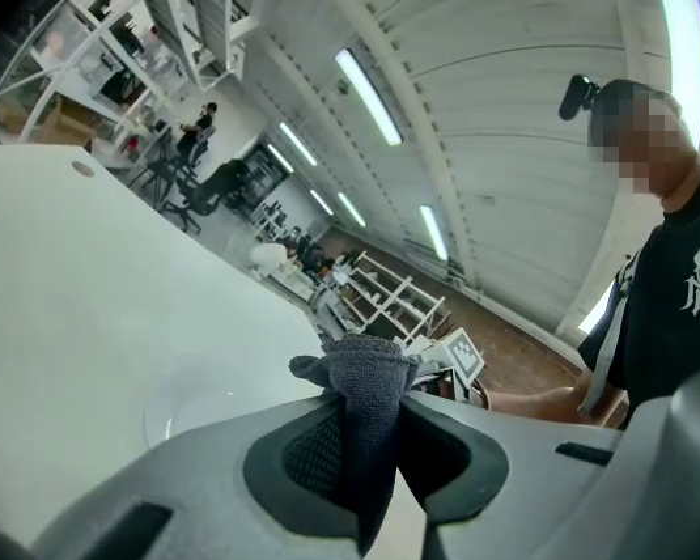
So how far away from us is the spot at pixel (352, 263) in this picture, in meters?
Maybe 3.961 meters.
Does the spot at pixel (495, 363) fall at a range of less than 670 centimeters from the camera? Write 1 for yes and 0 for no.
1
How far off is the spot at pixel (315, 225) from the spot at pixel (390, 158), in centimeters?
approx 331.4 centimeters
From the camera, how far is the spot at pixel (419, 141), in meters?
2.182 meters or so.
